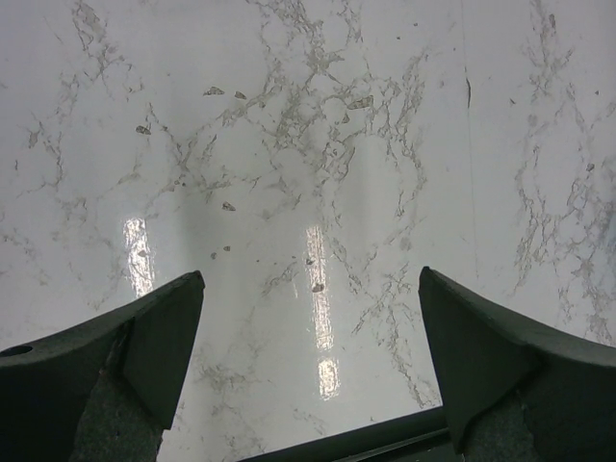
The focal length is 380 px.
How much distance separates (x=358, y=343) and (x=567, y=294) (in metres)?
0.255

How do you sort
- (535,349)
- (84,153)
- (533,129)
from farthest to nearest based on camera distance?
1. (533,129)
2. (84,153)
3. (535,349)

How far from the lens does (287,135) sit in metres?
0.315

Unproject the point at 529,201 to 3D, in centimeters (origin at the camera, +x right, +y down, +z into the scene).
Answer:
(22.8, -3.3, 39.4)

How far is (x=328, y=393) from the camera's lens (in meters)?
0.341

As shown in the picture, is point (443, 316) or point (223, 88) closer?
point (443, 316)

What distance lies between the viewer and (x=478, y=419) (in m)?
0.095

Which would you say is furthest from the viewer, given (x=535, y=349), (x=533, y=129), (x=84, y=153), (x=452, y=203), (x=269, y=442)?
(x=533, y=129)

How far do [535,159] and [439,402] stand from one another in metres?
0.271

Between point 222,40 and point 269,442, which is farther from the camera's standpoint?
point 269,442

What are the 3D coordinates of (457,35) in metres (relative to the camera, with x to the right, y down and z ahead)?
(0.138, -0.189, 0.357)

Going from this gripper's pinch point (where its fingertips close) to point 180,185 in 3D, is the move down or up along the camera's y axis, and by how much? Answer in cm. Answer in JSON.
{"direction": "up", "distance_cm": 5.6}

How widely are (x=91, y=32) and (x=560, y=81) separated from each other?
443 mm

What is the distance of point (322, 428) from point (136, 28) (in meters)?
0.365

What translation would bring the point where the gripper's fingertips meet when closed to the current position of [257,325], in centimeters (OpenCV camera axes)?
(-4.6, 6.0, 16.9)

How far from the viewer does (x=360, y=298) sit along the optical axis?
0.344 meters

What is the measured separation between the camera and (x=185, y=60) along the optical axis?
0.948 ft

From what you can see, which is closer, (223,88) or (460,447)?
(460,447)

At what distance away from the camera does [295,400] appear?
332mm

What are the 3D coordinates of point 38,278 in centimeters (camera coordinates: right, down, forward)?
(-19.8, 3.3, 26.9)

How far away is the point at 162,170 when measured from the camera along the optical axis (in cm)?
28.9

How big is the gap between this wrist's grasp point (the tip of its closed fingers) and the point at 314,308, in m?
0.188

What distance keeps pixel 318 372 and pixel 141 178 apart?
221mm

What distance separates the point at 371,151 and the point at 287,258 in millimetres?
121

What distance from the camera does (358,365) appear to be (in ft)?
1.140

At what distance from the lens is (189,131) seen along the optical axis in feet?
0.961

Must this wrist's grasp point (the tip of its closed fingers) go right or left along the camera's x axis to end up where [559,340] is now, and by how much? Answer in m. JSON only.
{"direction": "right", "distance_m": 0.052}
